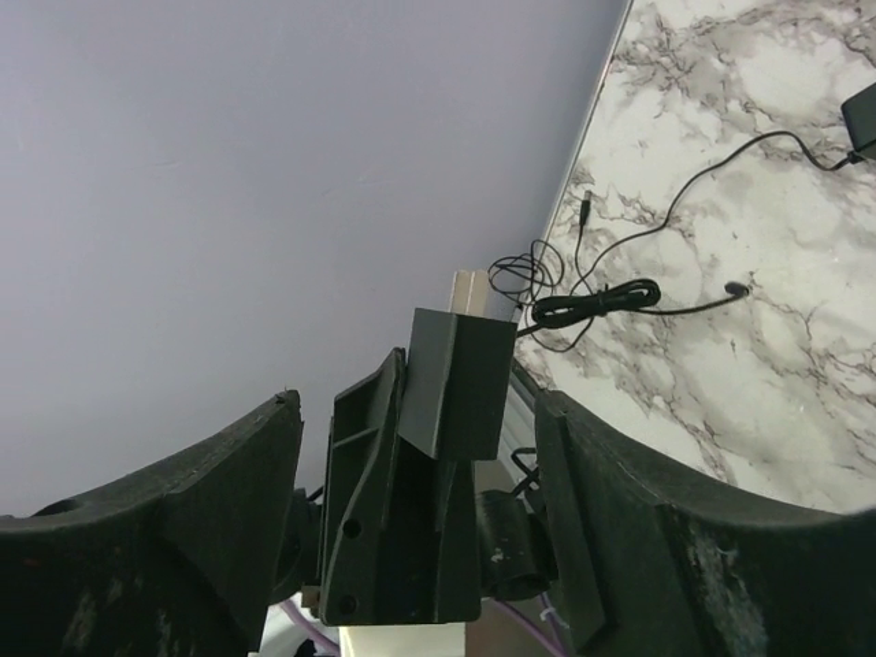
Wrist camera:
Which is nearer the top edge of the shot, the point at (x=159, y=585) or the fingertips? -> the fingertips
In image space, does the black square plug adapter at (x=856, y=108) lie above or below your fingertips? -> above
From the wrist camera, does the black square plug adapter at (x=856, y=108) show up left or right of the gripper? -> right
